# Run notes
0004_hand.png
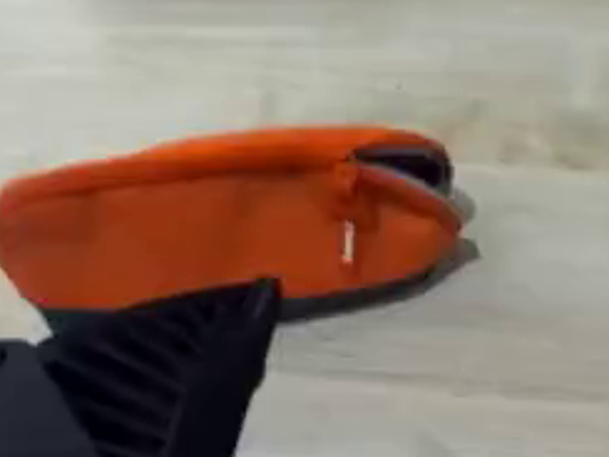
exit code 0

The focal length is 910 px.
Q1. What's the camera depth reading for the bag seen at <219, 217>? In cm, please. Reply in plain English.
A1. 45.5 cm or so.

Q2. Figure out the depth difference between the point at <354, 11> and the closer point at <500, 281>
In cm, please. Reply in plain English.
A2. 11.7 cm farther.

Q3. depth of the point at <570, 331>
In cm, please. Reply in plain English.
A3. Around 45.8 cm.

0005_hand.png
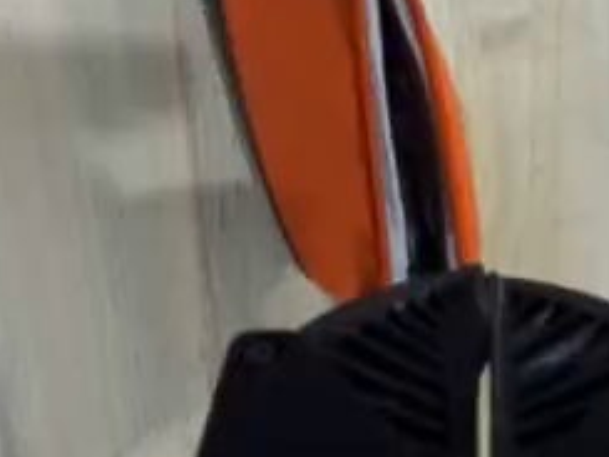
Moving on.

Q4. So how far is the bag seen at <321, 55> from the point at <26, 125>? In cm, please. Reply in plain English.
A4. I'd say 12.7 cm.

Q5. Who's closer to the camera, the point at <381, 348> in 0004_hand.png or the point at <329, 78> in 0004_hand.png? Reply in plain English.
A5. The nearer one is the point at <381, 348> in 0004_hand.png.

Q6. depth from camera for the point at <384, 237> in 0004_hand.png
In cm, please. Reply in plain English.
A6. It's roughly 45.5 cm from the lens.

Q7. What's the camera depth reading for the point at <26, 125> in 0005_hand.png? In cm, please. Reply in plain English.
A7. It's about 39.9 cm away.

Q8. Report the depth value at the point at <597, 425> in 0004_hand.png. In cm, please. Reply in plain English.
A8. Approximately 43.1 cm.

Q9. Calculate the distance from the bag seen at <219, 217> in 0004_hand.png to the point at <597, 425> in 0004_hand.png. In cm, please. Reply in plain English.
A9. I get 21.1 cm.

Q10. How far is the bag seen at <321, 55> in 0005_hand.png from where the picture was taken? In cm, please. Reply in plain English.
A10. It's roughly 36.2 cm from the lens.

